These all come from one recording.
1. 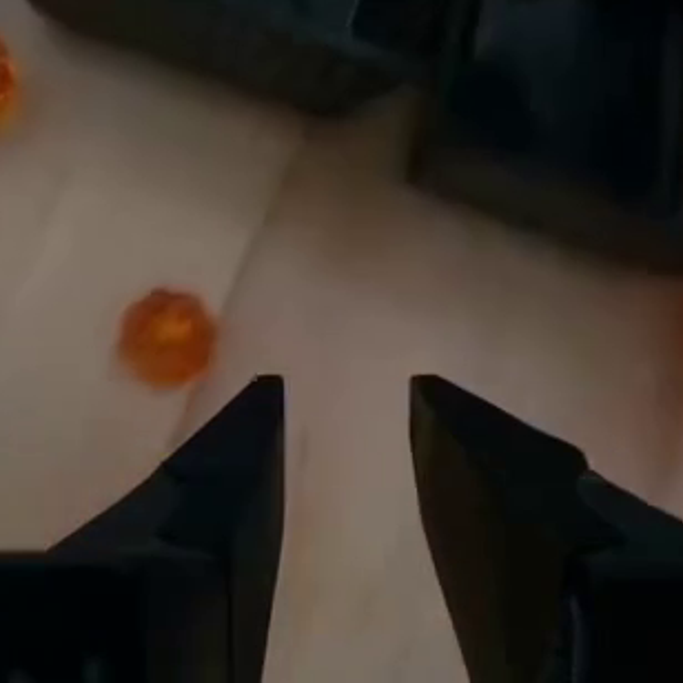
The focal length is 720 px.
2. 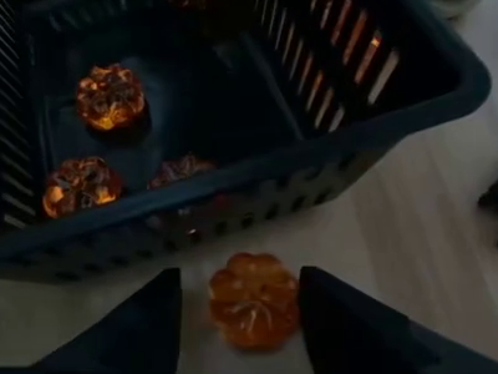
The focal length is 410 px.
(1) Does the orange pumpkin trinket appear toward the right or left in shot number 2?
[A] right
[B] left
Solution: B
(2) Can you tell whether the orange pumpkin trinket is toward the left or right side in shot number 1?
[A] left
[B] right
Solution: A
